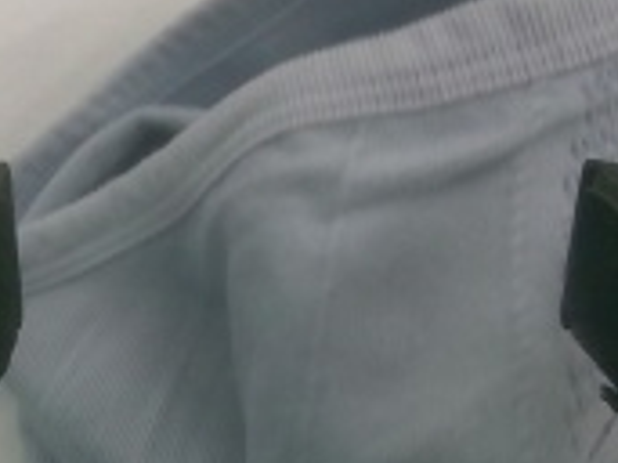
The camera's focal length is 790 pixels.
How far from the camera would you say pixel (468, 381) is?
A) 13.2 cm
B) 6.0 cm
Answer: A
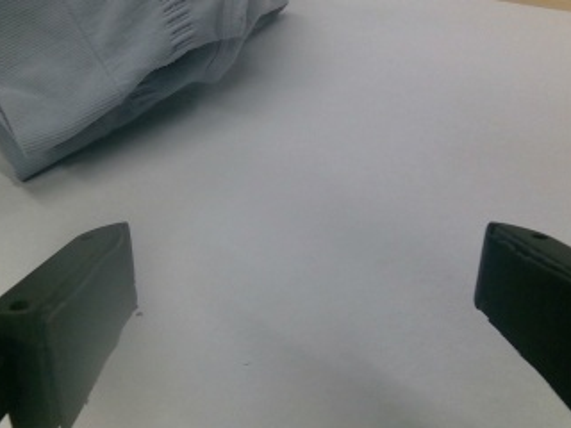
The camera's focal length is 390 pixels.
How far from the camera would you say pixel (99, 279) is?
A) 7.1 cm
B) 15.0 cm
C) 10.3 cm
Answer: A
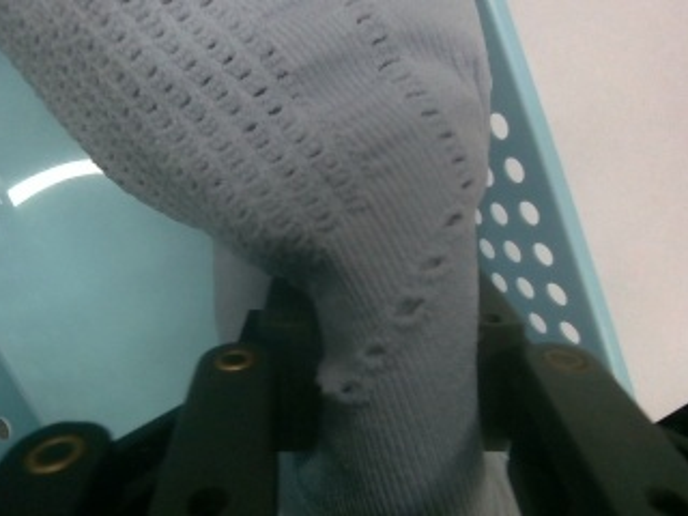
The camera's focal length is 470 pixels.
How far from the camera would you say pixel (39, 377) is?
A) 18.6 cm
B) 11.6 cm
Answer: A
